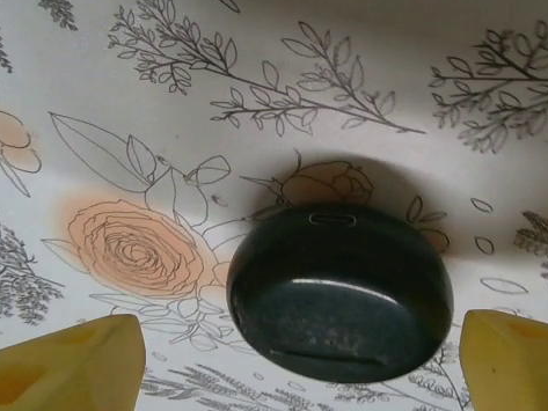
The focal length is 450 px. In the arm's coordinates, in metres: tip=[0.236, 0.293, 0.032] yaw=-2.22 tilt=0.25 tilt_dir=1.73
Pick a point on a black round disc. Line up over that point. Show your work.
Black round disc: at (340, 288)
Spot straight below the gripper: (302, 332)
Error right in the image ≈ 0.008 m
Error up in the image ≈ 0.015 m
Image right, in the arm's axes = (cos(yaw), sin(yaw)) = (cos(-2.22), sin(-2.22)) = (-0.605, -0.797)
Image up, in the arm's axes = (-sin(yaw), cos(yaw)) = (0.797, -0.605)
Move = error right · image right + error up · image up = 0.008 · (-0.605, -0.797) + 0.015 · (0.797, -0.605) = (0.007, -0.015) m
New position = tip + move = (0.236, 0.293) + (0.007, -0.015) = (0.243, 0.278) m
Length of the move = √(0.007² + (-0.015)²) = 0.017 m
Already lined up (within 0.02 m)? 0.017 < 0.02, so yes
